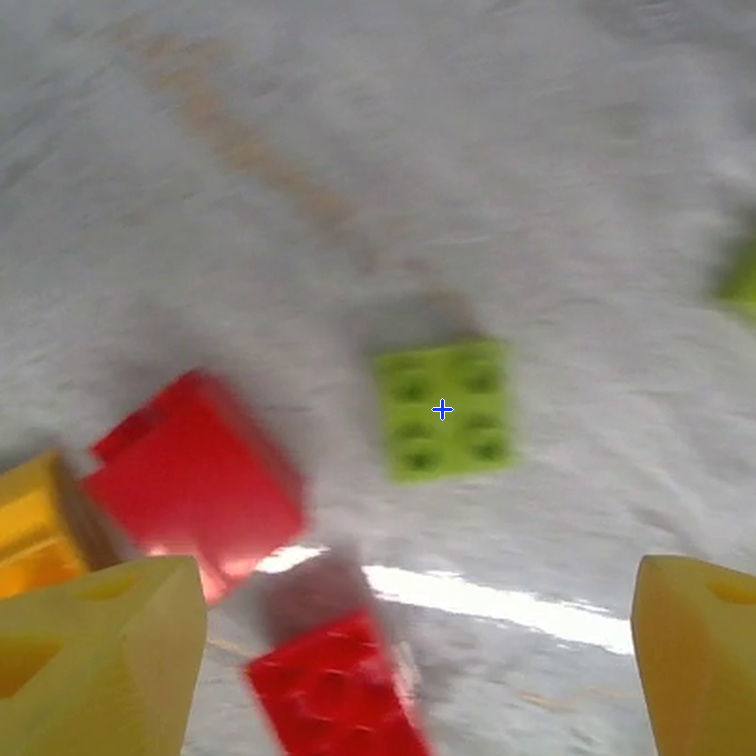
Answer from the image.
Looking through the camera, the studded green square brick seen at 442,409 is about 17.4 centimeters away.
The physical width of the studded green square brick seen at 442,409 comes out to 3.1 centimeters.
